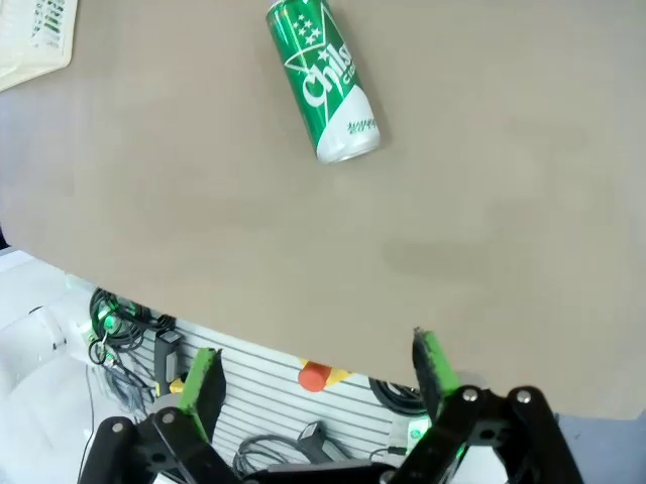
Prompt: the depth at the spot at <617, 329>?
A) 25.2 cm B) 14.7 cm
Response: A

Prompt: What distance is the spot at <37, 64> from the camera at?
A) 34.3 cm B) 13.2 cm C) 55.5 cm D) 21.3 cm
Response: A

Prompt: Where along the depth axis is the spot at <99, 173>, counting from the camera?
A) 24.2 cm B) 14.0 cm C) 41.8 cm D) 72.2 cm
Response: C

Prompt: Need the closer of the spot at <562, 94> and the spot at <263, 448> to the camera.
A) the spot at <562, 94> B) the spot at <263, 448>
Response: A

